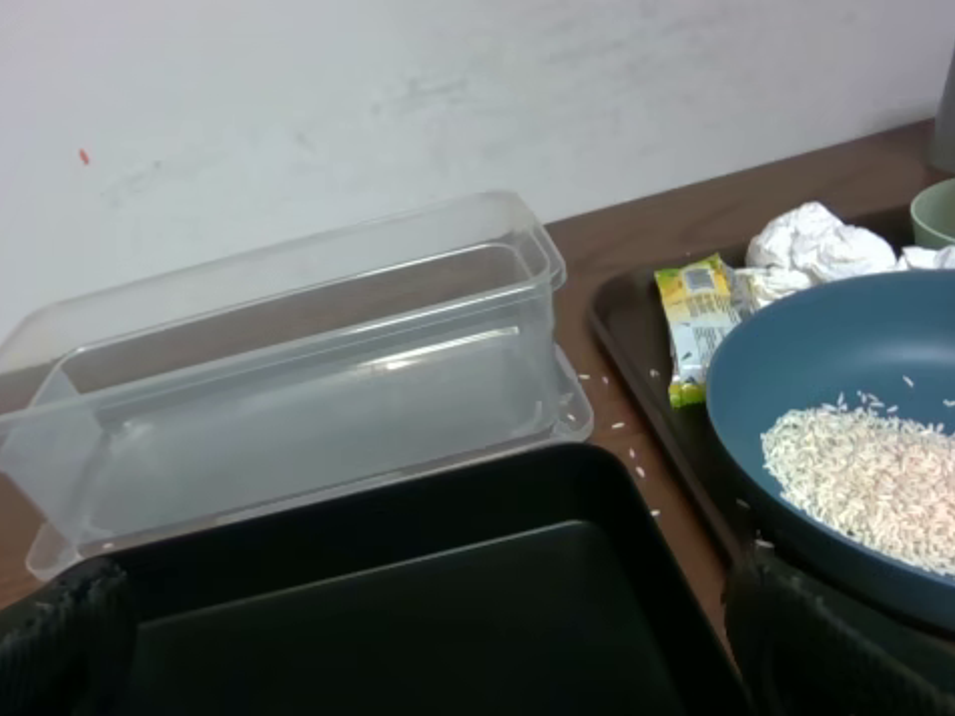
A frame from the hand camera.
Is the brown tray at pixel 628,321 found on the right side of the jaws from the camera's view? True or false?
true
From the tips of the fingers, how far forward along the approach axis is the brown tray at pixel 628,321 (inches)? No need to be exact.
14
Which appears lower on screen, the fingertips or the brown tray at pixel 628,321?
the fingertips
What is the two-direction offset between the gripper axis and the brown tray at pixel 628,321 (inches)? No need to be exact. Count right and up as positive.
(5, -4)
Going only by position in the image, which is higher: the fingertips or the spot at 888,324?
the spot at 888,324
